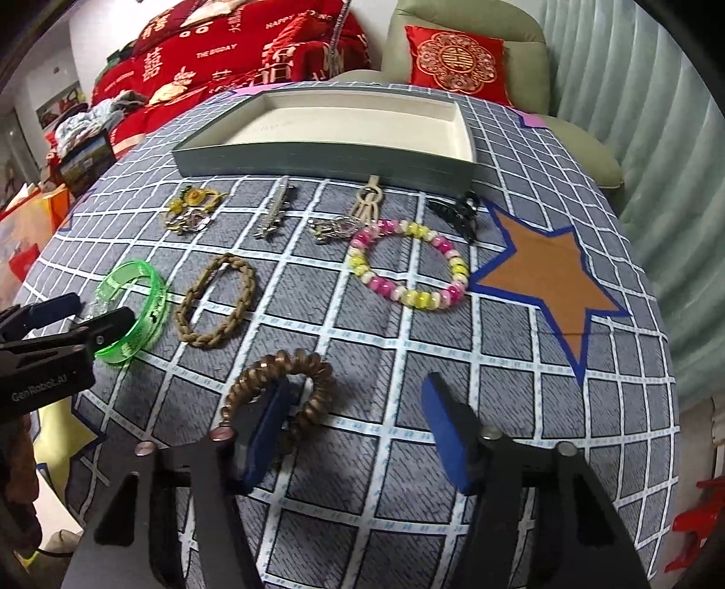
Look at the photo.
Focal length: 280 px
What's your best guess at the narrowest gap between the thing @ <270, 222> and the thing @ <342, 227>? Around 2.0 centimetres
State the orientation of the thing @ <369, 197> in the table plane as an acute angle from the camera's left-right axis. Around 80°
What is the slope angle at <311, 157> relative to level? Around 88°
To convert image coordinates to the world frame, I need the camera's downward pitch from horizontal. Around 55°
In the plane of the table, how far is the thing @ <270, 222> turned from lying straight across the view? Around 84°
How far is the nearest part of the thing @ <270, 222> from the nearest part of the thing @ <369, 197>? Around 4.7 centimetres
